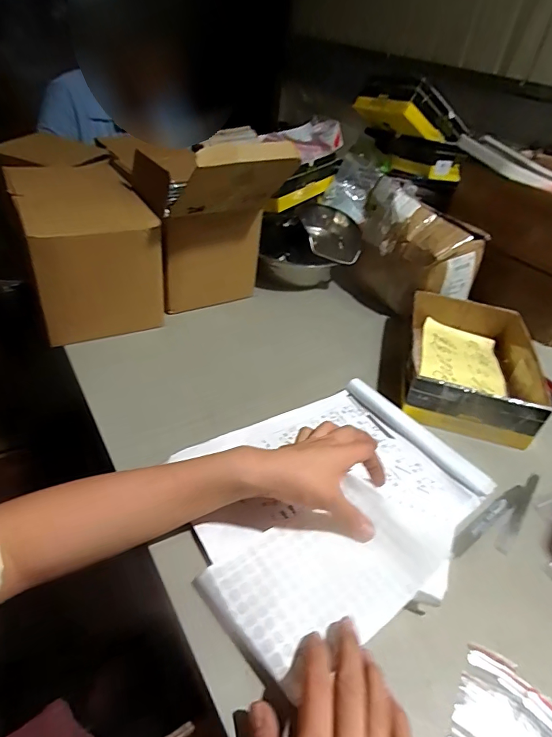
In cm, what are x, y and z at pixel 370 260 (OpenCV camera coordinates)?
(17.1, -19.4, 78.3)

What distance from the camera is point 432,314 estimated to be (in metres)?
0.737

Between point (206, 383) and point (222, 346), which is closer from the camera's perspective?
point (206, 383)

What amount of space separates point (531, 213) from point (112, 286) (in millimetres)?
677

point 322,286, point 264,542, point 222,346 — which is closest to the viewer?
point 264,542

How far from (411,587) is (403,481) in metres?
0.136

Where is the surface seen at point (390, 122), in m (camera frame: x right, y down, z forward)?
(0.246, -0.529, 0.935)

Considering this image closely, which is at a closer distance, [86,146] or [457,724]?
[457,724]

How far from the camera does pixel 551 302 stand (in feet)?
2.450

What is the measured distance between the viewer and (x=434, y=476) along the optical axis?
1.658 ft

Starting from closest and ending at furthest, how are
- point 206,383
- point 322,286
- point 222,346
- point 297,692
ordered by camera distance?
point 297,692, point 206,383, point 222,346, point 322,286

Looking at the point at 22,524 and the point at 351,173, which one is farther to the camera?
the point at 351,173

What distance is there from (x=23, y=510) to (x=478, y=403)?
1.659 feet

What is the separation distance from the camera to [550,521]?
48.3 centimetres

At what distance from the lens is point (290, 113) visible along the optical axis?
4.535 ft

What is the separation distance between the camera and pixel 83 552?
1.196ft

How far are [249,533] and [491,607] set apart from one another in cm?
23.8

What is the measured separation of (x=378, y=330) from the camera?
29.39 inches

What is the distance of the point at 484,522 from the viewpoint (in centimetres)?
46.8

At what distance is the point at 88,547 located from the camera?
0.365m

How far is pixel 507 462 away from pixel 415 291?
306 millimetres

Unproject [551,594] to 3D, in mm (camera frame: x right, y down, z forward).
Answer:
(268, 220, 423)

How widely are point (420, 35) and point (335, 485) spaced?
1420mm
